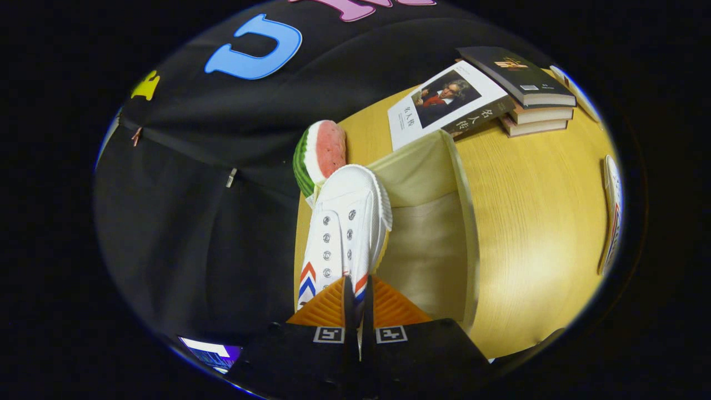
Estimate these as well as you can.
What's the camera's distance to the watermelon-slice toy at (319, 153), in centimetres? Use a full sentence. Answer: The distance between the lens and the watermelon-slice toy at (319, 153) is 42.5 cm.
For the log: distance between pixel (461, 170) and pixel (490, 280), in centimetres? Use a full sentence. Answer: The real-world distance between pixel (461, 170) and pixel (490, 280) is approximately 23.7 cm.
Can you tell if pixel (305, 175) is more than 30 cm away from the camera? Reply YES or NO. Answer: YES
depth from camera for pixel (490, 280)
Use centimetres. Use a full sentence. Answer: From the viewpoint of this photo, pixel (490, 280) is 22.6 cm away.
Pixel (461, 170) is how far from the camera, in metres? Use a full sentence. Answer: Along the camera's viewing axis, pixel (461, 170) is 0.140 m out.
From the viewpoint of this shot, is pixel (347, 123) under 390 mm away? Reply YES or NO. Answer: NO
